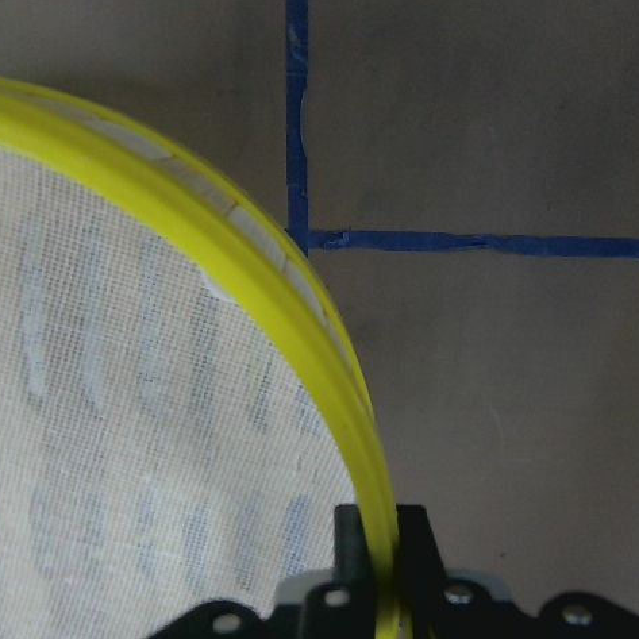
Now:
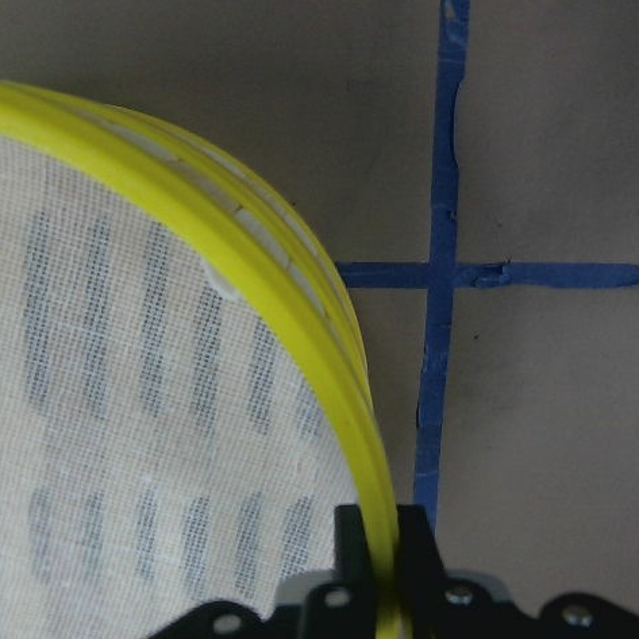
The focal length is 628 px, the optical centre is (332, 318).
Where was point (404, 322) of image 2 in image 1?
hidden
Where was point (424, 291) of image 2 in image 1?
hidden
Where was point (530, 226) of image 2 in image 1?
[363, 202]
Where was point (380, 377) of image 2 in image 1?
hidden
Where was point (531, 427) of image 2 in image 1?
[373, 357]
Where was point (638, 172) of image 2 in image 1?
[446, 161]
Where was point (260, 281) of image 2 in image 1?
moved
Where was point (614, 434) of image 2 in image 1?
[438, 364]
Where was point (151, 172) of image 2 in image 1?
moved
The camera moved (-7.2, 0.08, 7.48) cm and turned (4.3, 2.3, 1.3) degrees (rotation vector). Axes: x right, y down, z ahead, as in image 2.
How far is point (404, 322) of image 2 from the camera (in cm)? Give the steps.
In image 1: hidden, so can't triangulate
Depth ≈ 24.4 cm
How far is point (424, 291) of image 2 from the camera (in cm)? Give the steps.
In image 1: hidden, so can't triangulate
Depth ≈ 24.1 cm
